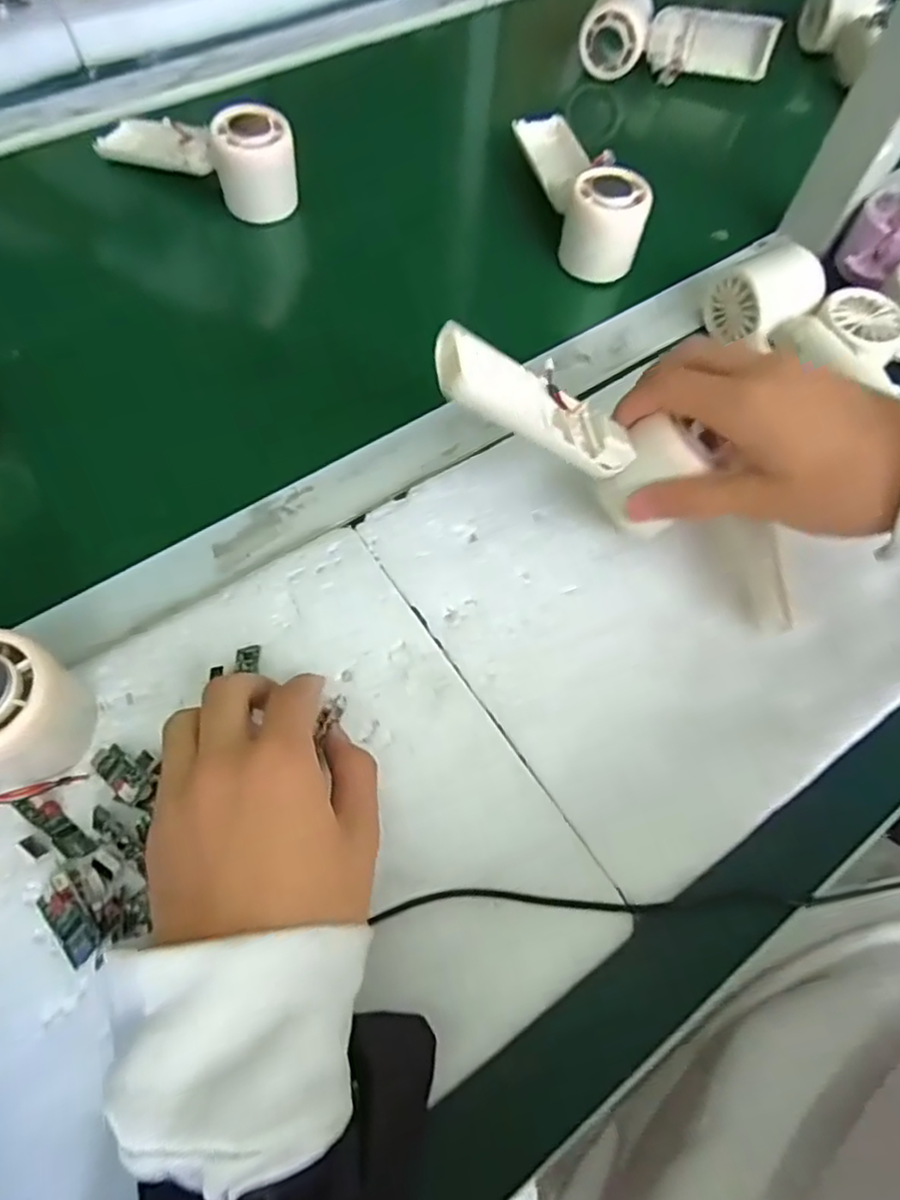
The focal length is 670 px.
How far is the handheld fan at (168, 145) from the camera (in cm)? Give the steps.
Edges: (116, 126), (298, 208)
Actual span ≈ 14.9 cm
Span in pixels = sqrt((298 - 116)^2 + (208 - 126)^2) = 200 px
Depth = focal length * actual span / span in pixels = 670 * 14.9 / 200 = 49.9 cm
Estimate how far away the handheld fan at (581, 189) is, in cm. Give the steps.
Edges: (556, 114), (616, 282)
Actual span ≈ 13.4 cm
Span in pixels = sqrt((616 - 556)^2 + (282 - 114)^2) = 178 px
Depth = focal length * actual span / span in pixels = 670 * 13.4 / 178 = 50.4 cm
